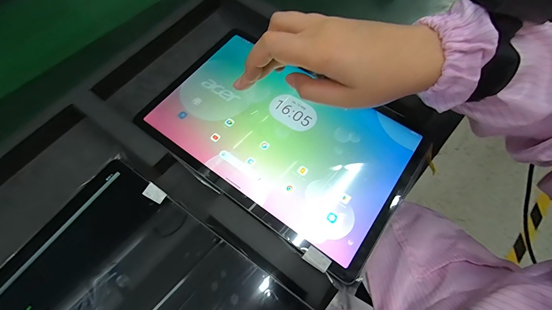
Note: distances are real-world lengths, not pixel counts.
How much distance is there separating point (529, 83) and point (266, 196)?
22.3 centimetres

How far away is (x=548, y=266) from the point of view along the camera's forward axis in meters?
0.23

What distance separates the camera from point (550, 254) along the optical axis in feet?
3.43

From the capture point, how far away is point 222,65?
301 mm

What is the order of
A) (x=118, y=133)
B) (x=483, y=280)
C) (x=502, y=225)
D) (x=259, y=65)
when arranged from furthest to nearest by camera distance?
(x=502, y=225) > (x=483, y=280) > (x=118, y=133) > (x=259, y=65)

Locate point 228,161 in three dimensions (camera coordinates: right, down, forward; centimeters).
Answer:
(-4.4, 0.6, 25.3)

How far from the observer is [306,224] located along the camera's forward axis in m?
0.23

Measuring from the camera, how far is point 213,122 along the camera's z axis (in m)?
0.27

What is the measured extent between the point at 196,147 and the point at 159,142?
3.7 centimetres

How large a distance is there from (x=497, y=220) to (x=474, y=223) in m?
0.11

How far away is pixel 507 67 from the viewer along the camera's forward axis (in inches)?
7.61

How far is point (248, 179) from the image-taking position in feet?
0.80

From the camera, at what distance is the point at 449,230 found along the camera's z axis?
419 millimetres

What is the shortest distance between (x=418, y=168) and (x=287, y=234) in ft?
0.45

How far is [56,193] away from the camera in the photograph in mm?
247

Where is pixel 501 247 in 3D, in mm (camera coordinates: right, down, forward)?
(877, 358, 1049)

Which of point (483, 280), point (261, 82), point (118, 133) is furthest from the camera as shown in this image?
point (483, 280)

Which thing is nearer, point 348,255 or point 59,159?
point 348,255

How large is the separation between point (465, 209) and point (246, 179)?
1190 mm

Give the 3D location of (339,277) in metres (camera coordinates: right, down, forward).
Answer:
(0.049, 0.095, 0.209)

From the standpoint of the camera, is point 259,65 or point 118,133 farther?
point 118,133

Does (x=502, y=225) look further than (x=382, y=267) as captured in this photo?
Yes

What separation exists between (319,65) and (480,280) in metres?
0.33
